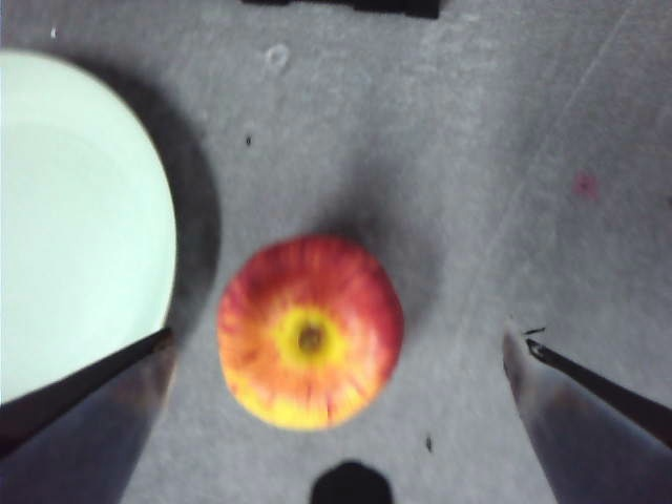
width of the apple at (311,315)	66 millimeters.
